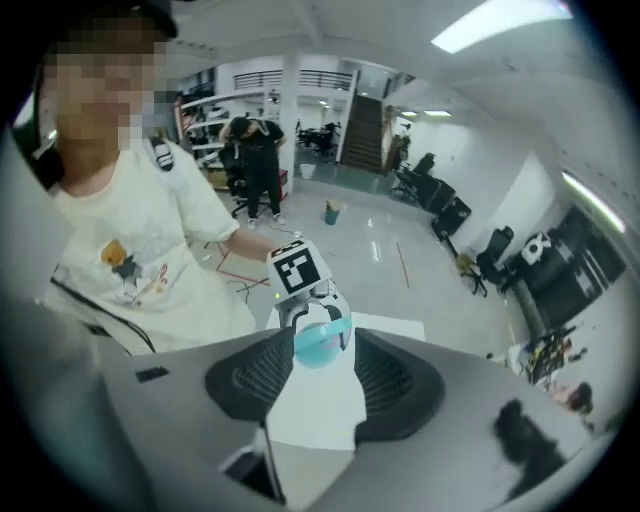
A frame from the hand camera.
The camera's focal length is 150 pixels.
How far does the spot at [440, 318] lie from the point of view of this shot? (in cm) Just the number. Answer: 164.0
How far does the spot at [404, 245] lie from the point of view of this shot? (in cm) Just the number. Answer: 249.6
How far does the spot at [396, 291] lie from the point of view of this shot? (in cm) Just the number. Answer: 183.1
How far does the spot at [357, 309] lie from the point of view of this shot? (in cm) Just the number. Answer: 159.2
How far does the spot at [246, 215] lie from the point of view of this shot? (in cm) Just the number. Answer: 227.9
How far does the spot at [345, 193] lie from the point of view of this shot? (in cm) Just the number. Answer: 318.6
